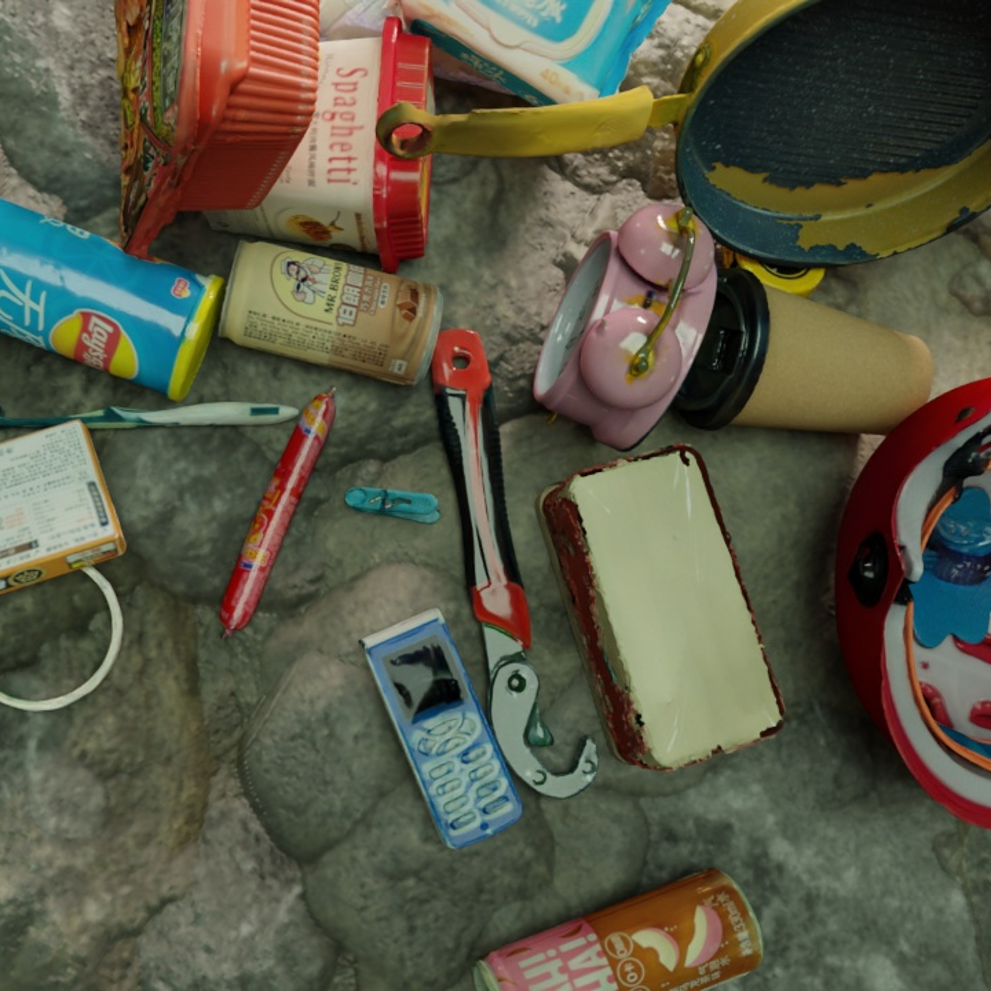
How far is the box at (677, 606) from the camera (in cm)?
69.5
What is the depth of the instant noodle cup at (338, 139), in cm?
69.2
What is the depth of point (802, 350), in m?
0.679
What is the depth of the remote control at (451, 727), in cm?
69.3
